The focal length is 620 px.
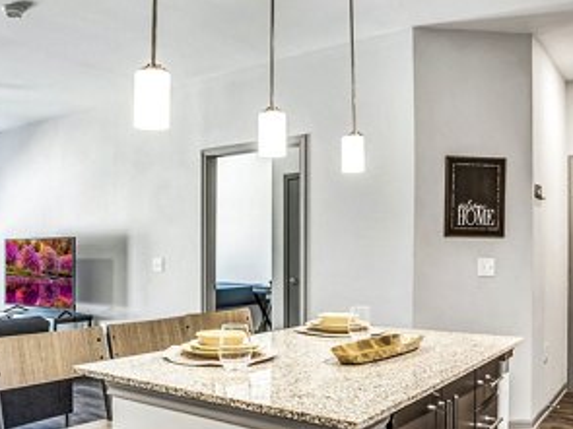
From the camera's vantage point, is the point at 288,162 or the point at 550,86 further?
the point at 288,162

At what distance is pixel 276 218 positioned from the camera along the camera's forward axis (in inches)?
244

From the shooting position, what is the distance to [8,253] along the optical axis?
20.6 ft

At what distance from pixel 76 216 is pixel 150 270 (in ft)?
4.09

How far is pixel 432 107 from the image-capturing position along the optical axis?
4.19m

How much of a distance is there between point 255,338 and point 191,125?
3.15m

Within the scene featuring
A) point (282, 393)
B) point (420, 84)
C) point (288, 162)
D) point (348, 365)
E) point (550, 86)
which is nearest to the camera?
point (282, 393)

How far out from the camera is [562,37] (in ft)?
14.6

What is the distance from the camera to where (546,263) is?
15.5 ft

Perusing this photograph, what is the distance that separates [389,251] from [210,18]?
6.09ft

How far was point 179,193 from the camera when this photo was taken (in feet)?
17.4

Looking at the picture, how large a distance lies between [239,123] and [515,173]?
203 cm

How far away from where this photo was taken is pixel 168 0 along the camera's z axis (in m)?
3.61

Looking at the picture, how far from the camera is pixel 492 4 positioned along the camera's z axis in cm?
382

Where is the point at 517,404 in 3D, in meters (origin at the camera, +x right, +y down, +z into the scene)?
(1.53, 1.28, 4.24)

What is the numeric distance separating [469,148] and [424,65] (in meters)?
0.62

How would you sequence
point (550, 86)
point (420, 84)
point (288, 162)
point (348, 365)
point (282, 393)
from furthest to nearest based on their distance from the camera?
point (288, 162)
point (550, 86)
point (420, 84)
point (348, 365)
point (282, 393)

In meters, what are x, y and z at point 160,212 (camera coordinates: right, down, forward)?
(-1.12, -0.01, 5.43)

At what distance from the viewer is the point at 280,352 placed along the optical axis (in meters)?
2.13

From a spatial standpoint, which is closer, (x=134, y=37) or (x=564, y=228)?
(x=134, y=37)

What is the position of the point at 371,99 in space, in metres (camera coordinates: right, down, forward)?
(0.55, -0.75, 4.29)

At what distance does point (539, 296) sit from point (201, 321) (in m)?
2.67

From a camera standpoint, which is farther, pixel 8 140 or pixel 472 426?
pixel 8 140
